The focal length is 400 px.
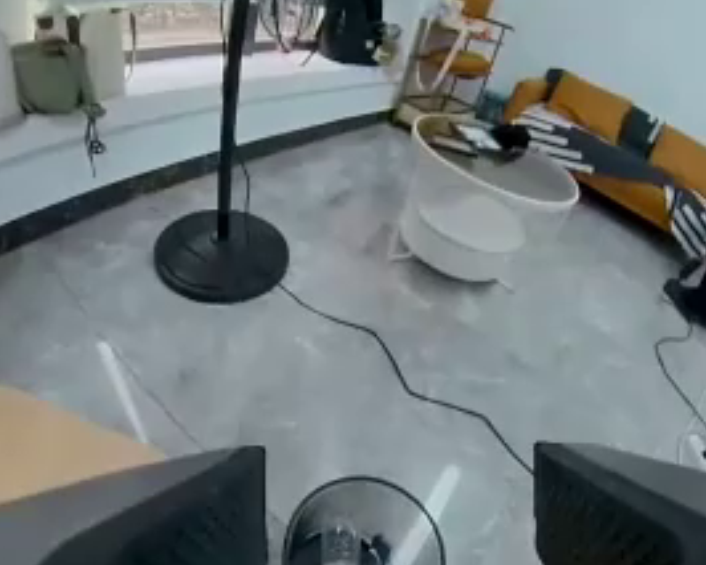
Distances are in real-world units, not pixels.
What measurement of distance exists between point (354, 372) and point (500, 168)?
82.0cm

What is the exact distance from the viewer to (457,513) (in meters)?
0.84

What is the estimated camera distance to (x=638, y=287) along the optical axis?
1.76 metres

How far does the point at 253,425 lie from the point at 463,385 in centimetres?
57.9

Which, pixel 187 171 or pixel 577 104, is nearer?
pixel 187 171

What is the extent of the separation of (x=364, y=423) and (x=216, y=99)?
1.21 m

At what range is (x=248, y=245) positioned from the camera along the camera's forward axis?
50.02 inches

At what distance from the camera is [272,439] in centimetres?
89.0

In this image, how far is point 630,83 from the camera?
227.2 centimetres

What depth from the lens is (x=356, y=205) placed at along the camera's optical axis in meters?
1.67

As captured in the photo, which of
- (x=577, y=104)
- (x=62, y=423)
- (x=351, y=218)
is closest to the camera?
(x=62, y=423)

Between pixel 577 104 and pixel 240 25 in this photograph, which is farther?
pixel 577 104

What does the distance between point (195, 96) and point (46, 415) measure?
122.3 centimetres

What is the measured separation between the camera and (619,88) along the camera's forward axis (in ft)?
7.65

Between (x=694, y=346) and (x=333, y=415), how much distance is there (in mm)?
1734

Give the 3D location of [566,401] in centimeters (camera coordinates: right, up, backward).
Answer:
(66.0, -38.6, -113.6)

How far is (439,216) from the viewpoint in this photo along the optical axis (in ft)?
4.23

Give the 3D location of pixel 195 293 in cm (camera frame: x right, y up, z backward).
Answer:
(-44.1, -3.2, -111.3)

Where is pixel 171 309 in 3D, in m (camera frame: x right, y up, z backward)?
(-0.500, -0.075, -1.085)

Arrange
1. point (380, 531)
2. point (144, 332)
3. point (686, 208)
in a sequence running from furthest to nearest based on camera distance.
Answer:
point (686, 208), point (144, 332), point (380, 531)

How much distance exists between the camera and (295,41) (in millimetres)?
1844

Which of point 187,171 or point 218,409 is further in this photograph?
point 187,171

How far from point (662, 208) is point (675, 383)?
131.3cm
